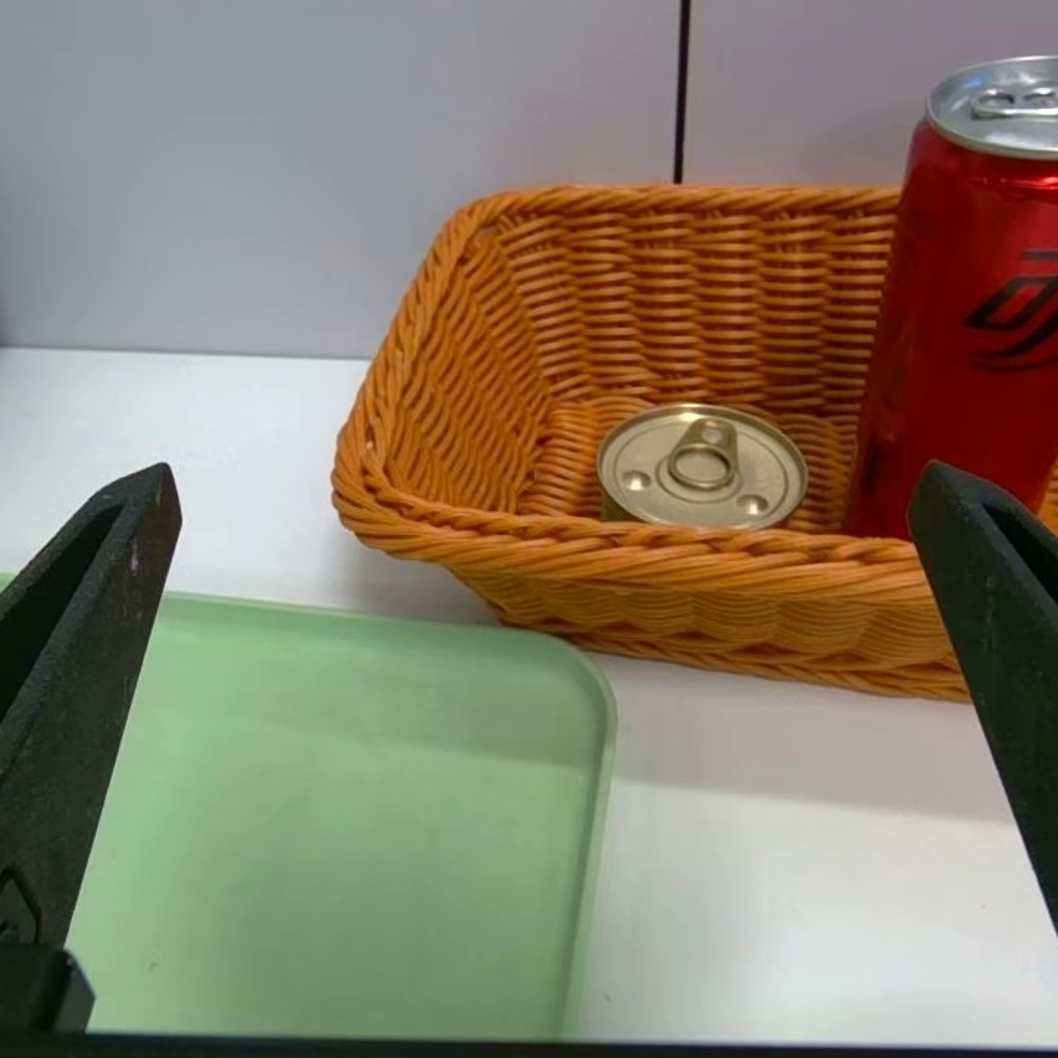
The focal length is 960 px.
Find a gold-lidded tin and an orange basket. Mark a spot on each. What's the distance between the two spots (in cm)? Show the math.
Gold-lidded tin: pixel (703, 468), depth: about 30.9 cm
Orange basket: pixel (610, 303), depth: about 38.0 cm
Offset across the image: about 7.3 cm
Depth offset = 38.0 - 30.9 = 7.1 cm
Distance = sqrt(offset across the image^2 + depth offset^2) = sqrt(7.3^2 + 7.1^2) = 10.2 cm
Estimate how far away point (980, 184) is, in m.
0.22
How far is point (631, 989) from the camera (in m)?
0.24
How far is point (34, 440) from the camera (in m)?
0.45
